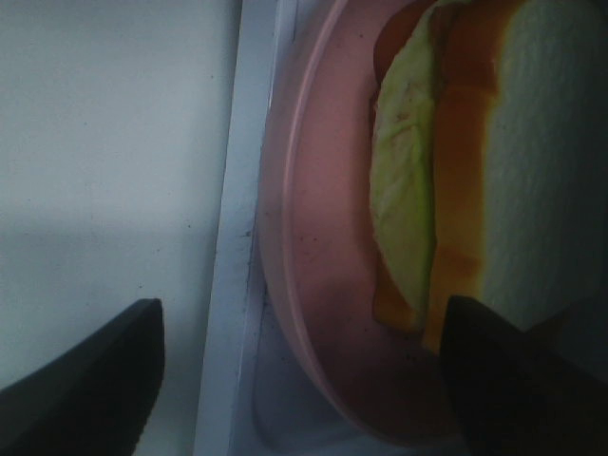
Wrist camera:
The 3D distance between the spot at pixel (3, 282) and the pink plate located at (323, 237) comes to 12 cm.
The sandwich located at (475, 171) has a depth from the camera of 17 cm.
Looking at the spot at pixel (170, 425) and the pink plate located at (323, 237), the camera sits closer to the pink plate located at (323, 237).
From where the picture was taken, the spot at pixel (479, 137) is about 17 cm away.
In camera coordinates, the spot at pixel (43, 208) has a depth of 18 cm.
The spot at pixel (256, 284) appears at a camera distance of 18 cm.
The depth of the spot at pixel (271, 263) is 15 cm.
